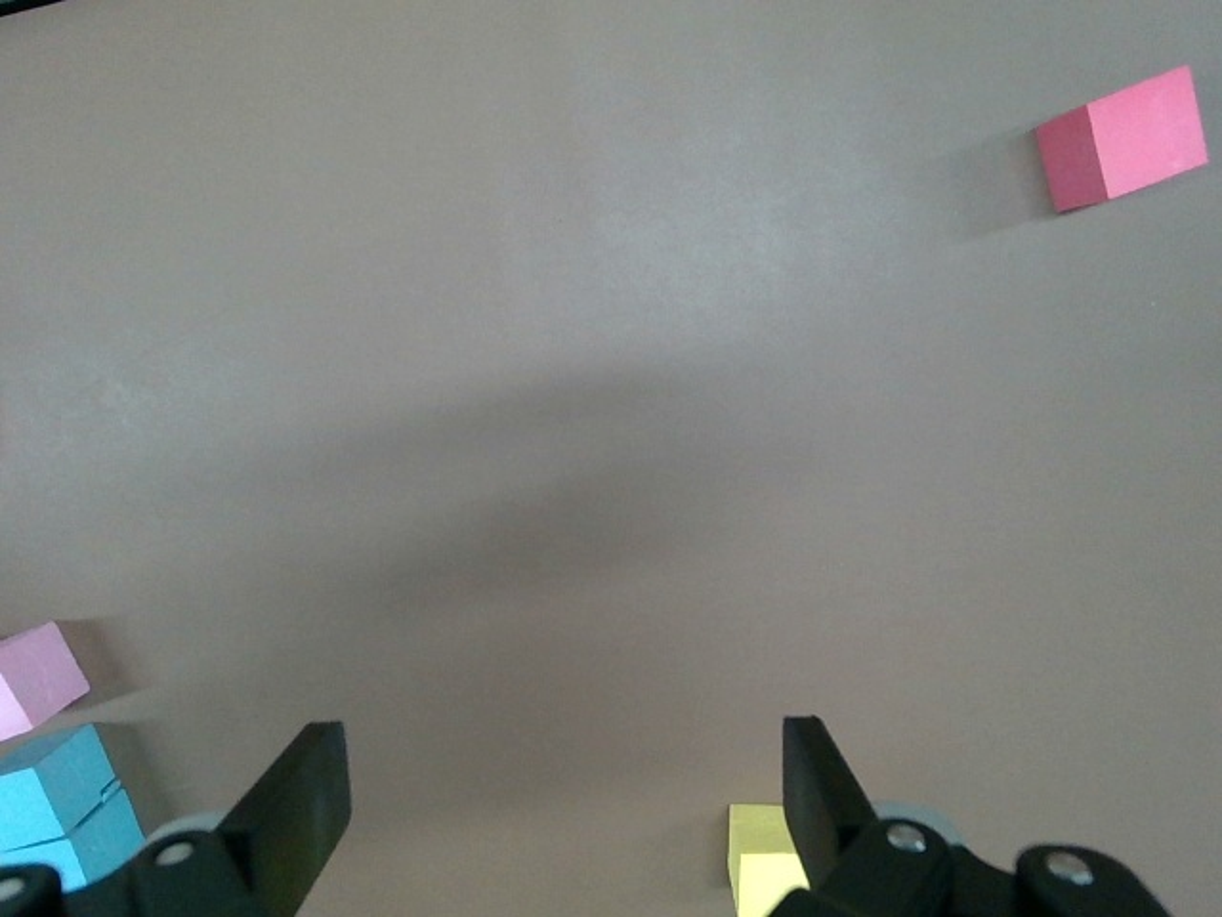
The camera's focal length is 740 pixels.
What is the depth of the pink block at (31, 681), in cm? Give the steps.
Actual span: about 6.7 cm
Endpoints: (14, 636), (47, 719)
Span in pixels = sqrt((47 - 14)^2 + (719 - 636)^2) = 89 px
Distance = focal length * actual span / span in pixels = 740 * 6.7 / 89 = 55.7 cm
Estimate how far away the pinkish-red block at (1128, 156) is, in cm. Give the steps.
Actual span: about 5.7 cm
Endpoints: (1107, 98), (1140, 188)
Span in pixels = sqrt((1140 - 1107)^2 + (188 - 98)^2) = 96 px
Distance = focal length * actual span / span in pixels = 740 * 5.7 / 96 = 43.9 cm
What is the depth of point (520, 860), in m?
0.612
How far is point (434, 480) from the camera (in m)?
0.550
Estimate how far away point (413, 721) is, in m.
0.589
